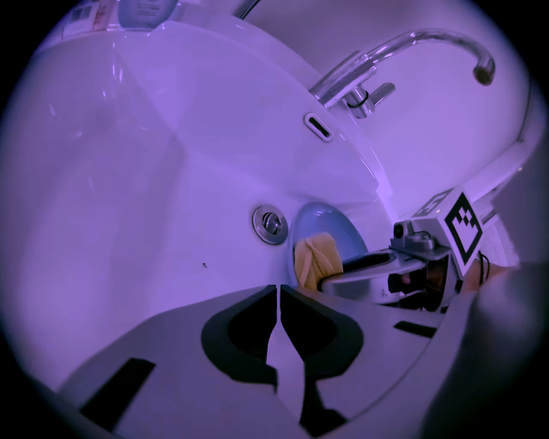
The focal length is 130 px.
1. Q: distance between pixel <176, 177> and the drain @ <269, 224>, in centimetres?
13.1 cm
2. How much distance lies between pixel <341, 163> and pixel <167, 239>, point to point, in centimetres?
26.1 cm
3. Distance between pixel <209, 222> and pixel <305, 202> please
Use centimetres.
17.5 cm
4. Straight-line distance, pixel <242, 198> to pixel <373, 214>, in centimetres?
34.1 cm
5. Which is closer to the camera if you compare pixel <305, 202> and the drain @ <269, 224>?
the drain @ <269, 224>
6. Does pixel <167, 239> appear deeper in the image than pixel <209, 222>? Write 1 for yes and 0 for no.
0
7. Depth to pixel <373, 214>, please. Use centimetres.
30.6 cm
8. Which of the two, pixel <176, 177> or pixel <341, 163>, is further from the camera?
pixel <341, 163>
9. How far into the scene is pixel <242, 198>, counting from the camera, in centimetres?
16.9 cm
